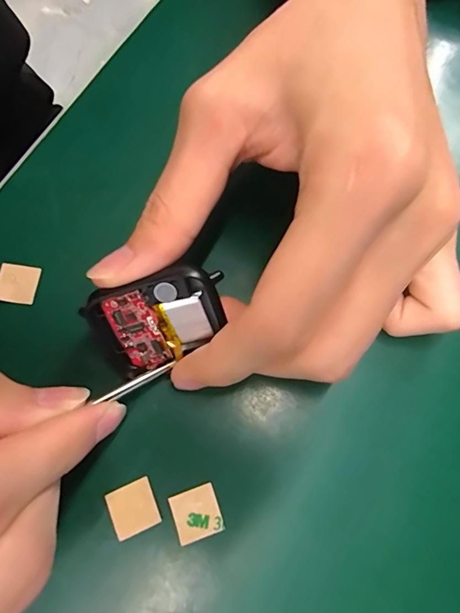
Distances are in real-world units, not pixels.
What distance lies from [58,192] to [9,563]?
0.136 meters

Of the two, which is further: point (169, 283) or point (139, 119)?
point (139, 119)

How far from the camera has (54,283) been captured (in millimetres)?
160

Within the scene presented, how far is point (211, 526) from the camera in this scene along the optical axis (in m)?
0.133

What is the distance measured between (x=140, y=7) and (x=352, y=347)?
1.616 metres

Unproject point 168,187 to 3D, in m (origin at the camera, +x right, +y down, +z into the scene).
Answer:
(-0.019, -0.036, 0.122)

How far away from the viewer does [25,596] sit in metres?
0.092

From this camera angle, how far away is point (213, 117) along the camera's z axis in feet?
0.387

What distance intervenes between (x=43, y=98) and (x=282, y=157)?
1.204 ft

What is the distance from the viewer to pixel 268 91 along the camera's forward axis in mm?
116

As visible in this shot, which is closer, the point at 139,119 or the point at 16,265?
the point at 16,265

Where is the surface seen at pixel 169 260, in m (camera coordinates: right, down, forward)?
(-0.019, -0.014, 0.124)

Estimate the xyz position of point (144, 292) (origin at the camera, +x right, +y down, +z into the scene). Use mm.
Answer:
(-27, -4, 127)

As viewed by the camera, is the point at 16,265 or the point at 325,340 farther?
the point at 16,265

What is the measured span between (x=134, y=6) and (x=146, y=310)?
5.108 feet

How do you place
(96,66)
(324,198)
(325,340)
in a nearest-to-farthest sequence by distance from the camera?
(324,198)
(325,340)
(96,66)

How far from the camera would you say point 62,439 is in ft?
0.362

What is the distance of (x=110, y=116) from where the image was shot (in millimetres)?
184

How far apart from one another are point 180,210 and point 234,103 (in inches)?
1.36

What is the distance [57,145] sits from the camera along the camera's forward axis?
0.175 meters

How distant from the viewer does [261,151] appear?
0.122 metres

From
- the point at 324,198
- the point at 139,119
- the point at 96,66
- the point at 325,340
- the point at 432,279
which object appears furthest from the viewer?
the point at 96,66
